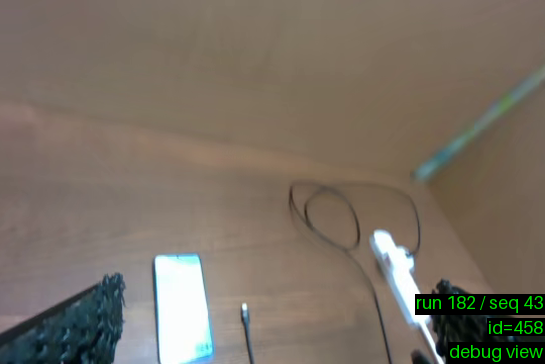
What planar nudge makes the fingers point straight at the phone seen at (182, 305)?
Left: 0.148m and down: 0.306m.
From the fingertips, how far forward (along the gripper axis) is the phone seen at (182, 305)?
~0.286m.
